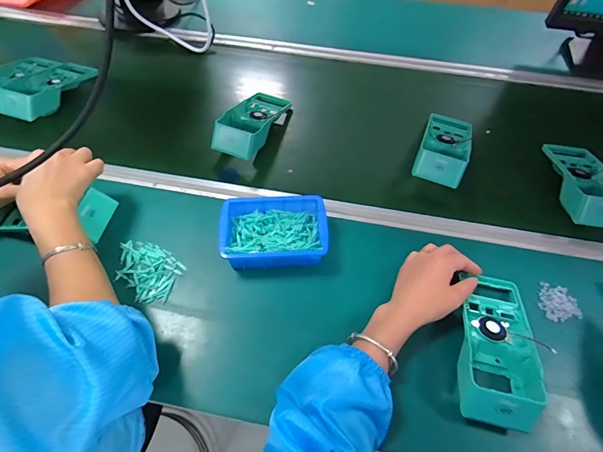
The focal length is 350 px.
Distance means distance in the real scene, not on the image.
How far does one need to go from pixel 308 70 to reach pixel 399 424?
0.770 meters

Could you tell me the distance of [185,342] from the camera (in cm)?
45.8

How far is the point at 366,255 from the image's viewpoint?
1.732 ft

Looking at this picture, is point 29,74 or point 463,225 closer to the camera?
point 463,225

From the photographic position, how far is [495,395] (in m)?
0.374

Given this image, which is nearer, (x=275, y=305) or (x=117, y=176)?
(x=275, y=305)

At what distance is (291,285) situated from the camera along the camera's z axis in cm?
49.6

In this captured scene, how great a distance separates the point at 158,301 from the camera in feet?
1.572

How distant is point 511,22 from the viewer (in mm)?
841

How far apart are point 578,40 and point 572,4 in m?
0.116

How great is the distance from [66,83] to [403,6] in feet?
2.993

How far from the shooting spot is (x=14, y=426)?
0.263m

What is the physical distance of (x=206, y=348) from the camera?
45.5cm

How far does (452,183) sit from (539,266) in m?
0.175

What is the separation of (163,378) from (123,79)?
672 millimetres

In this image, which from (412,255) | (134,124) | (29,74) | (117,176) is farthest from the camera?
(134,124)

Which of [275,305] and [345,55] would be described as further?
[345,55]

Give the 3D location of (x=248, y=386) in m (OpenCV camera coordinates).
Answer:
(-0.066, 0.200, 0.434)

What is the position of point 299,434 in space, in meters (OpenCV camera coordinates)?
(-0.002, 0.199, 0.331)

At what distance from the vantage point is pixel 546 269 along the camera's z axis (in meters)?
0.504

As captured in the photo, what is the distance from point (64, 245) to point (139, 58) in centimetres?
54.6

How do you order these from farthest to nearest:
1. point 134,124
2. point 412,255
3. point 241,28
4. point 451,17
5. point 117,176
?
point 241,28 > point 451,17 > point 134,124 > point 117,176 > point 412,255

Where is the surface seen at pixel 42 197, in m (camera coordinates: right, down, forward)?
(-0.308, -0.034, 0.414)
